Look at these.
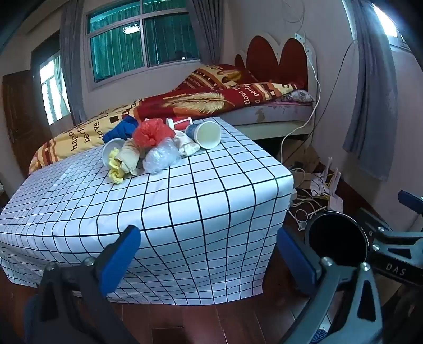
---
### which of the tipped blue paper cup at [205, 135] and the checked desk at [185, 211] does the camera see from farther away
The tipped blue paper cup

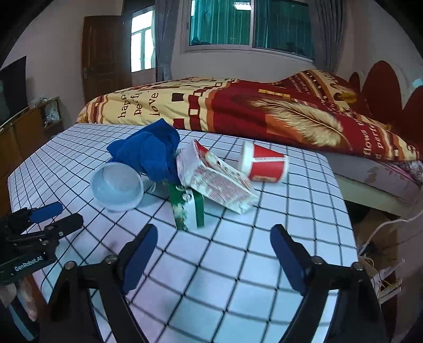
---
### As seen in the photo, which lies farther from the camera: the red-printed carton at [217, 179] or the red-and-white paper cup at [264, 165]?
The red-and-white paper cup

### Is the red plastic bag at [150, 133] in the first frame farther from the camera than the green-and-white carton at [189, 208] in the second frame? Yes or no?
Yes

